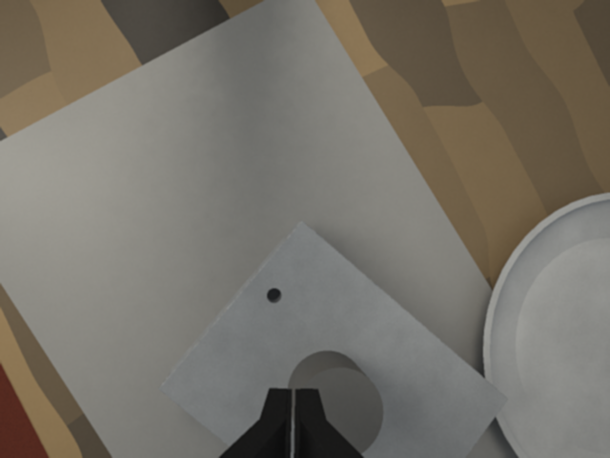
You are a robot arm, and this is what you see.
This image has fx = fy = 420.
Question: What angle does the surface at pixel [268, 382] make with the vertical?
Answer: ~90°

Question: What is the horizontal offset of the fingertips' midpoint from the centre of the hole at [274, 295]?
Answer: ~0.037 metres

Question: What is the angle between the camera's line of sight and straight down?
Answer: ~8°

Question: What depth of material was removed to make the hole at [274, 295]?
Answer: ~0.013 metres

